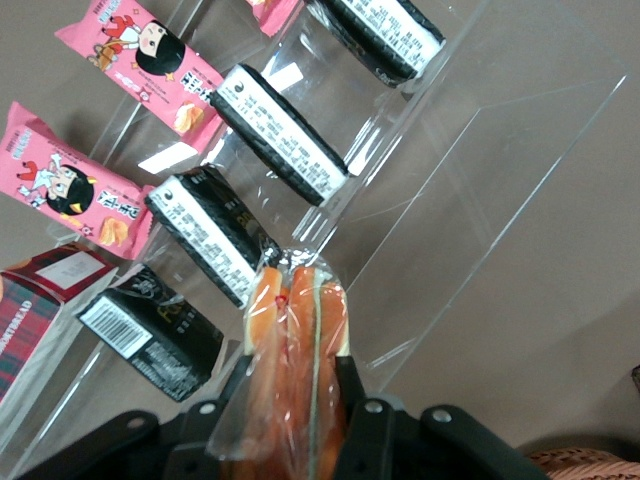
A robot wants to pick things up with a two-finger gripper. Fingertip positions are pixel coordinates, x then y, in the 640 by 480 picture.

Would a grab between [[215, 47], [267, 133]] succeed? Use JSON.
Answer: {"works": false, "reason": "finger_hits_object"}

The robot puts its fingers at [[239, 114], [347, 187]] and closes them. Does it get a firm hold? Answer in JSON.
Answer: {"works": false, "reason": "too_narrow"}

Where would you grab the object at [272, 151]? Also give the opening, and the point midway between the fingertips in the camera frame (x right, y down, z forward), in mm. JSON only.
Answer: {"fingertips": [[257, 183], [337, 124]], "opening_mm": 55, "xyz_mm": [-15, -48, 215]}

